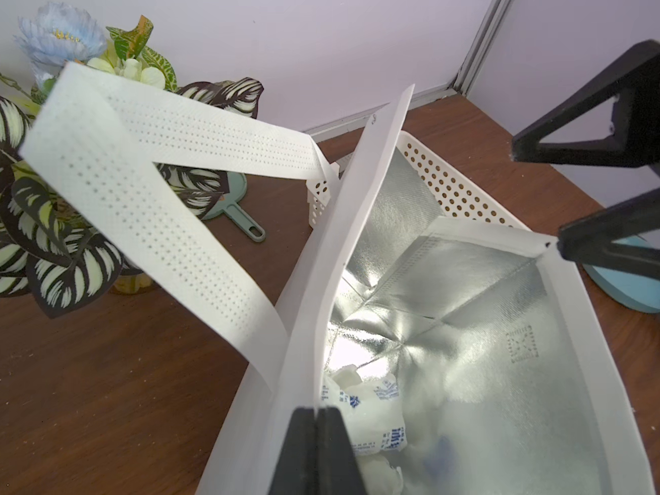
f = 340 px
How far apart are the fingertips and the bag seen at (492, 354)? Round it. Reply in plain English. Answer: The gap from the gripper tips to the bag is around 23 centimeters.
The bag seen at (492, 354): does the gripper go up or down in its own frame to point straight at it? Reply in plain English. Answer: For pointing at the bag seen at (492, 354), the required vertical shift in the gripper's frame is down.
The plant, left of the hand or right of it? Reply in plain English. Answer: To reach the plant, the hand has to go left.
